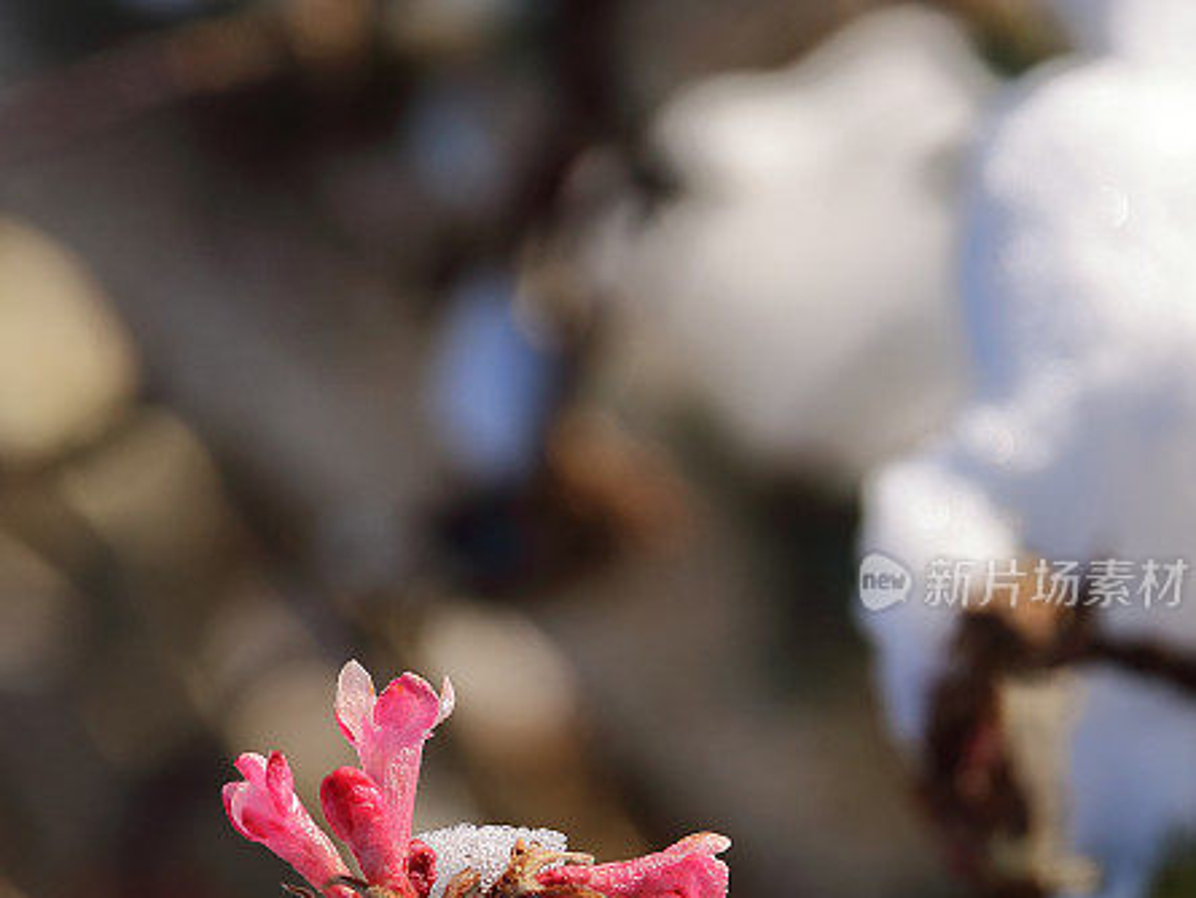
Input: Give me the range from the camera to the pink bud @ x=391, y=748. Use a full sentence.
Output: The estimated depth of the pink bud @ x=391, y=748 from the camera is 0.176 m.
